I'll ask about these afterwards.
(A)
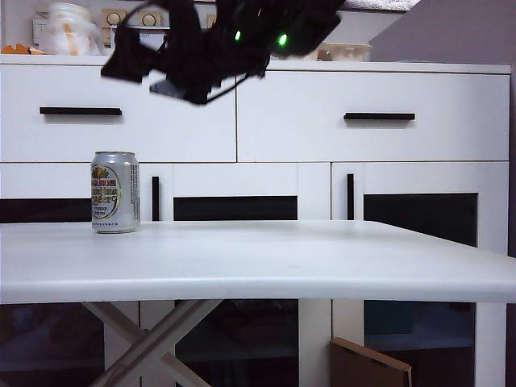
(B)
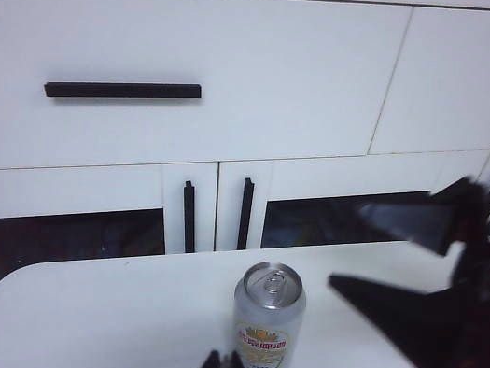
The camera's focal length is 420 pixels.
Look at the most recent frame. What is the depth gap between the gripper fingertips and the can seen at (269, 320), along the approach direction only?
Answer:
20.1 centimetres
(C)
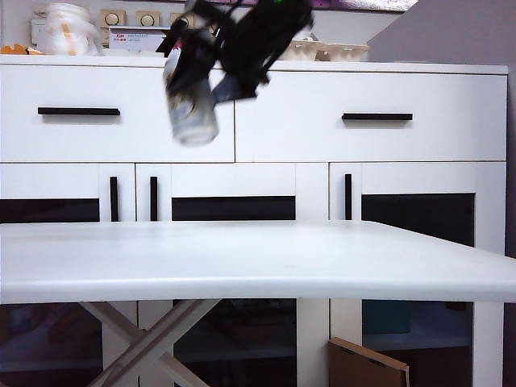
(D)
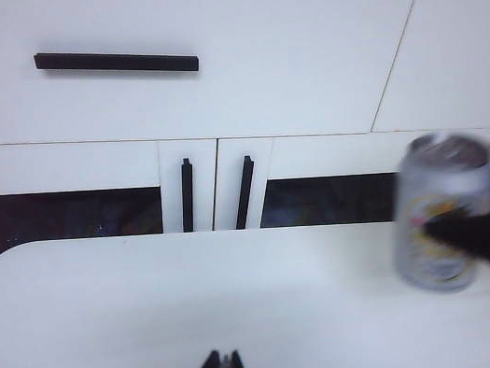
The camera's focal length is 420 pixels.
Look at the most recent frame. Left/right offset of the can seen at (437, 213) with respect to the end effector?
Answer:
Right: 12.3 centimetres
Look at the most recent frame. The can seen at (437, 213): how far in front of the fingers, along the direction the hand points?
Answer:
18.2 centimetres
